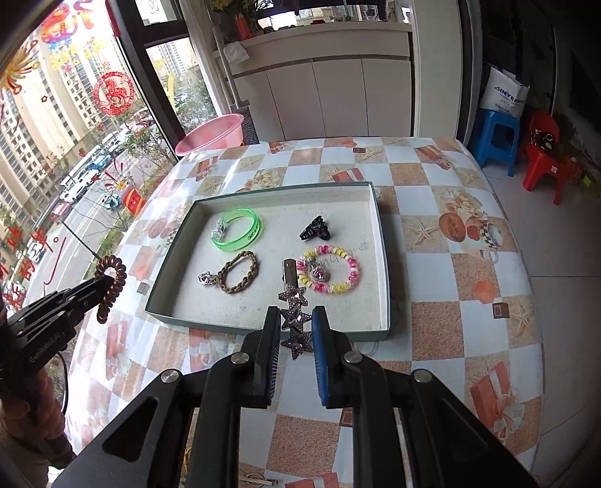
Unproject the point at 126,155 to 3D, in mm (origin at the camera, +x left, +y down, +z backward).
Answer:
(795, -477, -798)

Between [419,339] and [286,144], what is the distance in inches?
18.42

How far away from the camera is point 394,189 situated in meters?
0.331

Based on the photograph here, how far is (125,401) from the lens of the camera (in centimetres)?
21.1

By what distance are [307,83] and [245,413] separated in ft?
4.951

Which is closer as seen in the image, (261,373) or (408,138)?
(261,373)

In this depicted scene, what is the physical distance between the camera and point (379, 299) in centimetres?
23.6

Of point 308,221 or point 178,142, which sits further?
point 178,142

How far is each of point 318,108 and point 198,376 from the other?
1.539m

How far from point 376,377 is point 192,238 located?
354mm

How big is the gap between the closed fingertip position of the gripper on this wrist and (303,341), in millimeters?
13

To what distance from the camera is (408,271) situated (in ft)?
0.817

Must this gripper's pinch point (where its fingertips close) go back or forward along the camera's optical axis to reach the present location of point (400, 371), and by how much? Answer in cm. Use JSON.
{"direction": "forward", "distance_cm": 5.9}

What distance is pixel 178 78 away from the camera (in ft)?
3.105

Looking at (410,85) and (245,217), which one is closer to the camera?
(245,217)

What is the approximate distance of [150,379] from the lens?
23.0cm

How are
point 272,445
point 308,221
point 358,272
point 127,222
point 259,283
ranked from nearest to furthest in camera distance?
point 272,445, point 358,272, point 259,283, point 308,221, point 127,222

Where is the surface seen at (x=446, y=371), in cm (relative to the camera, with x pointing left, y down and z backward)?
(-15.2, 11.6, -17.4)

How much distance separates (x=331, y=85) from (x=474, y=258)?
1331 mm

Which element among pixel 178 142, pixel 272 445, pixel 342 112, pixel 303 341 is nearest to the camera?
pixel 303 341

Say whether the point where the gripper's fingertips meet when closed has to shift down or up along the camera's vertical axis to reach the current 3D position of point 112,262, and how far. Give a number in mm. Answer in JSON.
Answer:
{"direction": "up", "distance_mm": 32}

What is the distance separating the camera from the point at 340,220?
31.2 centimetres

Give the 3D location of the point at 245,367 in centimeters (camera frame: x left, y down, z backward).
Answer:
(1.8, 4.0, -7.5)

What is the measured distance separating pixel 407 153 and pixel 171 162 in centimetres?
123.2

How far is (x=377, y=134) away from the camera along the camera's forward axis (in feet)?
4.291

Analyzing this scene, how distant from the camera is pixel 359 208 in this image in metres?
0.320

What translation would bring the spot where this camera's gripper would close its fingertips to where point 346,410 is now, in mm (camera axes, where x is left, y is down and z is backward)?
(-48, 109, -50)
